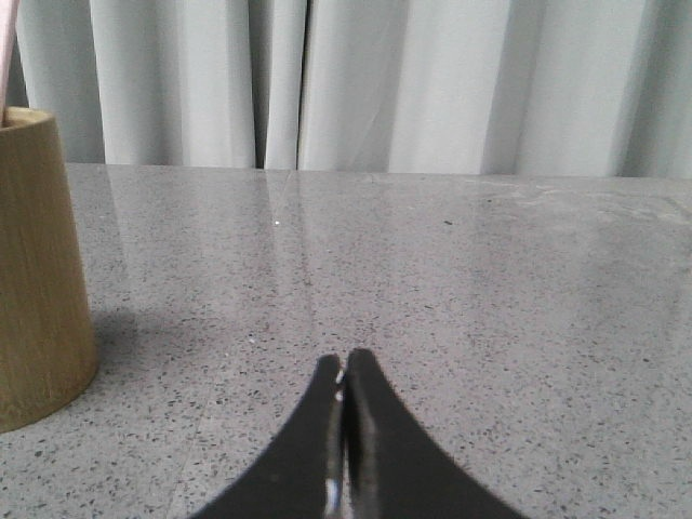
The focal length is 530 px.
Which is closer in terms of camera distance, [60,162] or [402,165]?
[60,162]

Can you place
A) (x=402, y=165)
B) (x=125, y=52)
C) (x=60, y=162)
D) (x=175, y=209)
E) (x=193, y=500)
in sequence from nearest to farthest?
1. (x=193, y=500)
2. (x=60, y=162)
3. (x=175, y=209)
4. (x=125, y=52)
5. (x=402, y=165)

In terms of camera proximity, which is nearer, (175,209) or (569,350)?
(569,350)

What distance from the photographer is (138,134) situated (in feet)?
2.201

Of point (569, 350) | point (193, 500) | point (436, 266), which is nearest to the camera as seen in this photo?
point (193, 500)

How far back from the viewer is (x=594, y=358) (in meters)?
0.300

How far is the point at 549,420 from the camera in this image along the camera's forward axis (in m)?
0.252

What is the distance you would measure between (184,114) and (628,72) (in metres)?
0.542

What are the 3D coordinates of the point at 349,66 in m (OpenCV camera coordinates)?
(0.008, -0.216, 0.639)

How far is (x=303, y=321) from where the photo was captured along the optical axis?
0.327 m

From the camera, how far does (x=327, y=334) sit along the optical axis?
1.033 ft

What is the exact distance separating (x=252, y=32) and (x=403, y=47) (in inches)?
7.24

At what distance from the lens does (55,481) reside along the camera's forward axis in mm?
209

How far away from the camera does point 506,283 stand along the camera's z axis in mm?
386

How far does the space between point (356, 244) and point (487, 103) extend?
311mm

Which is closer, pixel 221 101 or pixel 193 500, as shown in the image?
pixel 193 500

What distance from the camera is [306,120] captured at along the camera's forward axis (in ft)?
2.154

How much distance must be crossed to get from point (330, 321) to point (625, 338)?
177 mm

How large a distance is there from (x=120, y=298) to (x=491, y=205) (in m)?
0.374

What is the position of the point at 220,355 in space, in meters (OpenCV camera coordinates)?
(-0.067, 0.059, 0.292)

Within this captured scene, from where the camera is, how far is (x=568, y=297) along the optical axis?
0.368m

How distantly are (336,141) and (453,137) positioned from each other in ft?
0.486

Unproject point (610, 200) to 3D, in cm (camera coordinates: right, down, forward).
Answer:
(29.3, -5.1, 58.7)
